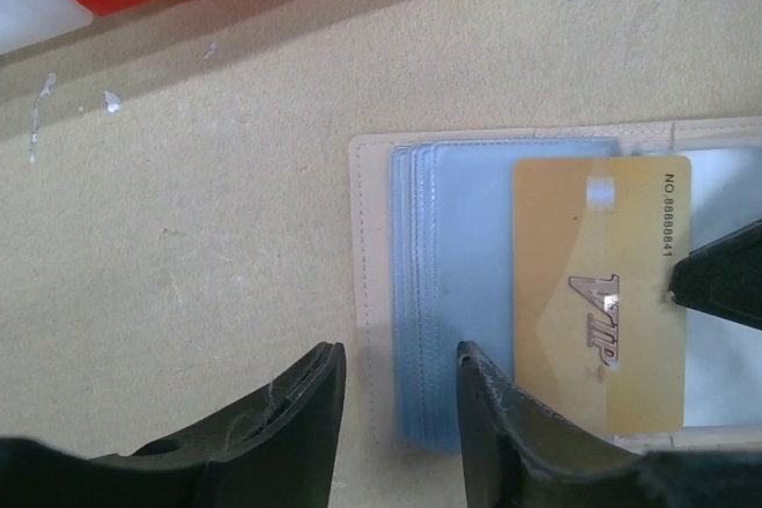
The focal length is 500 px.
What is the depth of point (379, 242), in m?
0.163
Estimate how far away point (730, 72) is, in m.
0.156
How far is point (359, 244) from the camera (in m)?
0.162
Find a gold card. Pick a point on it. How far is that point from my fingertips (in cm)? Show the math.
Where the fingertips would meet: pixel (398, 354), depth ≈ 14.8 cm
Gold card: pixel (599, 207), depth ≈ 14.7 cm
Forward = object depth - fingertip depth = 14.7 - 14.8 = -0.1 cm
Right of the fingertips ≈ 6.0 cm
Down from the fingertips ≈ -4.3 cm
Straight-line distance = √(forward² + right² + down²) = √((-0.1)² + 6.0² + (-4.3)²) = 7.4 cm
